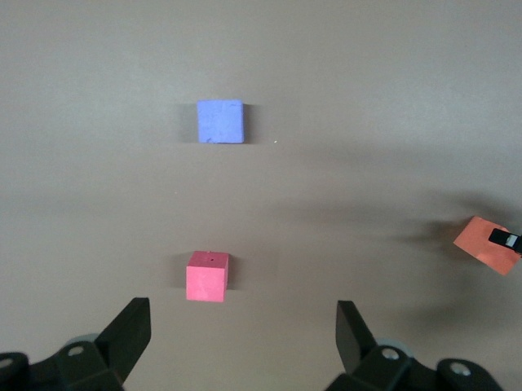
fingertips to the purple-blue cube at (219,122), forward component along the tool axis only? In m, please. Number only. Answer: 0.292
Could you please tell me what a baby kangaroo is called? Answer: A joey
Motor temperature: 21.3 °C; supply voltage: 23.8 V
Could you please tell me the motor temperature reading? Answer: 21.3 °C
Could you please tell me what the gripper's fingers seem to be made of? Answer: They seem to be made of black plastic or dark-coated metal, with metal screws.
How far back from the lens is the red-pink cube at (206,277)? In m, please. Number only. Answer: 0.499
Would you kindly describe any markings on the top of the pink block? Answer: There are a few small dark spots near its upper edge.
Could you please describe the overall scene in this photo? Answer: The photo shows a plain greyish surface with a few colourful blocks spread out across it. Black gripper parts reach in from the bottom edge, and a dark object touches or overlaps the block at the right side. Soft shadows fall on the surface around the blocks.
